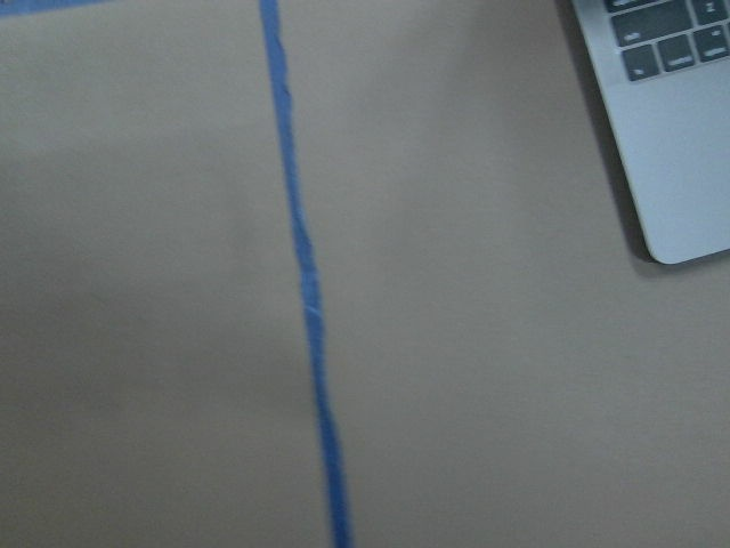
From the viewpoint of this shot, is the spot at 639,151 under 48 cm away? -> yes
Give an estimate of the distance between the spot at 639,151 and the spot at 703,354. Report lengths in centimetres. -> 10.7
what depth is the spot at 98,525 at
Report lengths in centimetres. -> 25.3
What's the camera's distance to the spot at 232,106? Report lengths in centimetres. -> 26.9
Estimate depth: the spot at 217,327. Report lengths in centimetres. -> 26.1
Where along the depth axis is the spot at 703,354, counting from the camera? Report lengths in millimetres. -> 264
